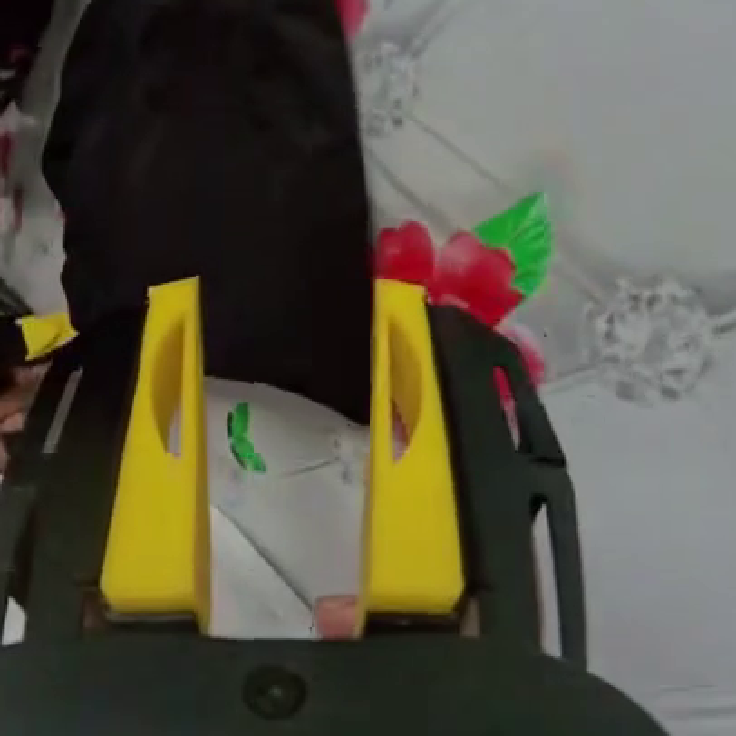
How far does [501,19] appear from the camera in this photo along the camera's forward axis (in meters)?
0.122

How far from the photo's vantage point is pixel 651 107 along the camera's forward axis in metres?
0.107

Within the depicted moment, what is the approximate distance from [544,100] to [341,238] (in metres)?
0.087

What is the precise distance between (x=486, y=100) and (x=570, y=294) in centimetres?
5.9

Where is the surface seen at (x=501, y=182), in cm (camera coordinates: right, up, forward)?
(3.9, 5.1, 13.9)

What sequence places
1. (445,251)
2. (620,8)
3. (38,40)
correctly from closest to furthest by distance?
(620,8) → (445,251) → (38,40)

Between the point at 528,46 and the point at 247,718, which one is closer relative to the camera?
the point at 247,718

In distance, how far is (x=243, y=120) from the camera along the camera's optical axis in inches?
7.96

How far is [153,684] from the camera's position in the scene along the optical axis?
4.6cm

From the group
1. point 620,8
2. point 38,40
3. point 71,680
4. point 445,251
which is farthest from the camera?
point 38,40

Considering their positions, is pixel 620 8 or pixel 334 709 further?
pixel 620 8

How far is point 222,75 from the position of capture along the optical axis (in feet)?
0.667

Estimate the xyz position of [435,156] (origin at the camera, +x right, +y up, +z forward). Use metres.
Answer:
(0.023, 0.064, 0.150)

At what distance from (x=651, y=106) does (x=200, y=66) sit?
0.201 m

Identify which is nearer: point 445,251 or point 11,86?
point 445,251

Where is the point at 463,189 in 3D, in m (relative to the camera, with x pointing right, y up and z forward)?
(0.030, 0.052, 0.147)

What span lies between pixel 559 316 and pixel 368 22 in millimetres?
114

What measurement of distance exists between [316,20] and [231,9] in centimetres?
5.7

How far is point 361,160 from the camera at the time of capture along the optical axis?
16.9 cm

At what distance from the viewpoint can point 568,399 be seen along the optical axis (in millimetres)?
143

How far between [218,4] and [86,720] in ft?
0.839

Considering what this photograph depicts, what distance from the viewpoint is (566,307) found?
0.136 m

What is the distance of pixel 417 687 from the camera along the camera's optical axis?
0.167 feet
